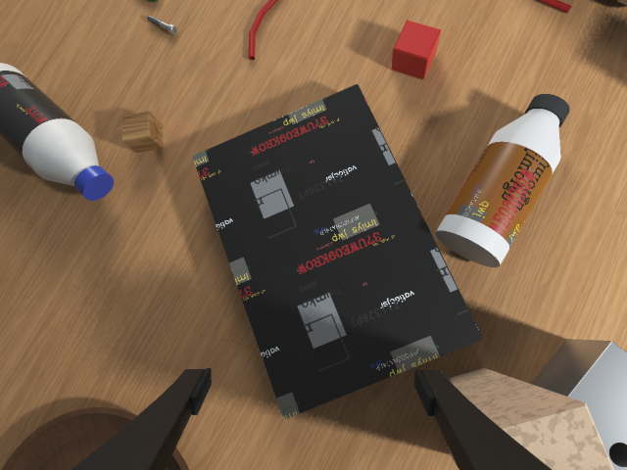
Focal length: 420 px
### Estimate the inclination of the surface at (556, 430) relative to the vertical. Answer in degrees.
90 deg

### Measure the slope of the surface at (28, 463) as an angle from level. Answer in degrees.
29 deg

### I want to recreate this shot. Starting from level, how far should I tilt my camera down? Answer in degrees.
75 deg

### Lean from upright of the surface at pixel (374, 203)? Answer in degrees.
90 deg

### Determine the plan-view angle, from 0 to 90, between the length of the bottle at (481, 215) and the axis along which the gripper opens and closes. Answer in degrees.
58 deg

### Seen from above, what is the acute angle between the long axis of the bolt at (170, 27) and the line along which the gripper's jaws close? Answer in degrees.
31 deg

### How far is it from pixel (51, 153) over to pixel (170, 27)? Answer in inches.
7.0 inches

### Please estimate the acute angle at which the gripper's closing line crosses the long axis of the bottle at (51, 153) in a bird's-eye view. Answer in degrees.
41 deg

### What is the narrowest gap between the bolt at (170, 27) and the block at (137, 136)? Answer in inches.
4.0 inches

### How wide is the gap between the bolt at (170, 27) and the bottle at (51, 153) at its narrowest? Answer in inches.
5.1 inches

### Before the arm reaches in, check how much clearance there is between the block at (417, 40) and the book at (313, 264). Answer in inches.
1.7 inches

